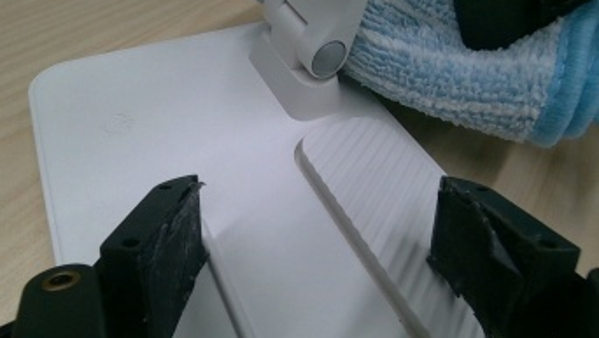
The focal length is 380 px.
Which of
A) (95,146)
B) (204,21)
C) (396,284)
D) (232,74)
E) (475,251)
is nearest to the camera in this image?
(475,251)

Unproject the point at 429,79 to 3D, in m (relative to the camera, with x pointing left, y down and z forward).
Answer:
(-0.043, -0.029, 0.128)

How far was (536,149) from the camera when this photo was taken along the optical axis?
0.17 meters

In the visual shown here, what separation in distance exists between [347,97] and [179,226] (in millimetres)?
102

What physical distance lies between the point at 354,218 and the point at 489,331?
53 mm

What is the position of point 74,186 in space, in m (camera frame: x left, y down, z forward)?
(0.073, 0.006, 0.120)

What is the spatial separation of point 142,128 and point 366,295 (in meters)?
0.10

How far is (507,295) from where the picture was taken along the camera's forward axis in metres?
0.07

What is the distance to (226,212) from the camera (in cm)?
12.1

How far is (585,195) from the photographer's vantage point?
15.9 cm

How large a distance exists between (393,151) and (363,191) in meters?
0.02

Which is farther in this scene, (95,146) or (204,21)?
(204,21)

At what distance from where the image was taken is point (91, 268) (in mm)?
60

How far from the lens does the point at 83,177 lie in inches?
4.81

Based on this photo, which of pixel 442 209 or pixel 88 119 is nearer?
pixel 442 209

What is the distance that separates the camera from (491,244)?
0.249 feet

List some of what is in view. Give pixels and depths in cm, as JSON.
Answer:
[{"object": "blue striped cloth", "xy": [475, 62], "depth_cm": 12.1}]

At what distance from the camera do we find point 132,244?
0.06 metres
